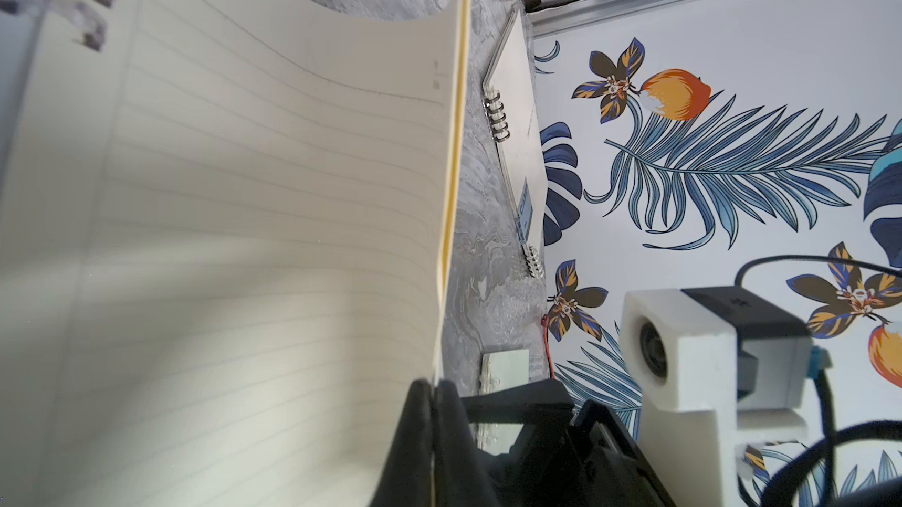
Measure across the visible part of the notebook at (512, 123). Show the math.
Real size ≈ 27.0 cm
Edge pixels: (501, 37), (532, 276)
Apparent size = √((532 - 501)² + (276 - 37)²) = 241 px
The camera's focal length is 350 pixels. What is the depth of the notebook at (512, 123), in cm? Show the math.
Depth = focal length × real size / apparent size = 350 × 27.0 / 241 = 39.2 cm
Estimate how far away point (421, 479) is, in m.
0.06
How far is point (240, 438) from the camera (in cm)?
10.6
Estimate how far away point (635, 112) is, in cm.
56.1
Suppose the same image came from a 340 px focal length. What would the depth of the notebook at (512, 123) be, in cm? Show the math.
Depth = focal length × real size / apparent size = 340 × 27.0 / 241 = 38.1 cm
